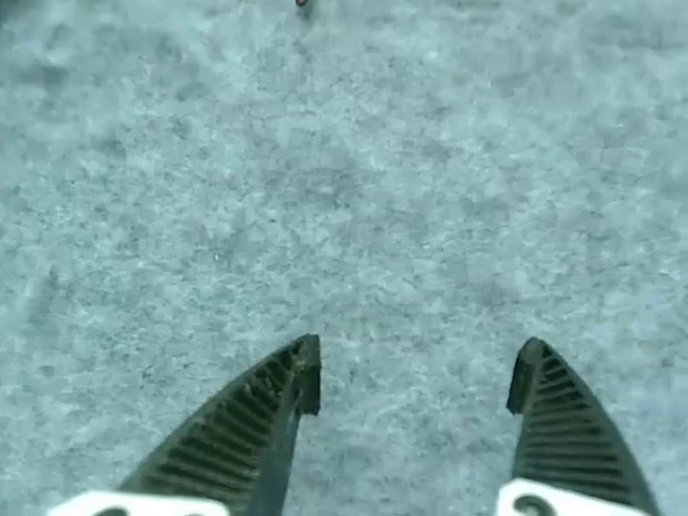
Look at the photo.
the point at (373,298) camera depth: 13.7 cm
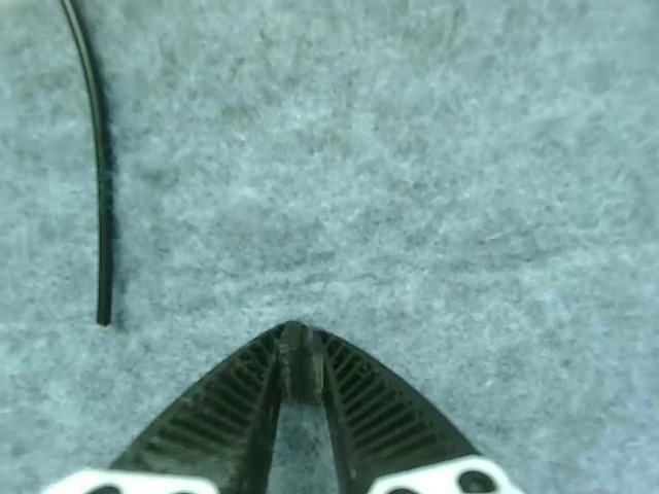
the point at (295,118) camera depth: 11.4 cm
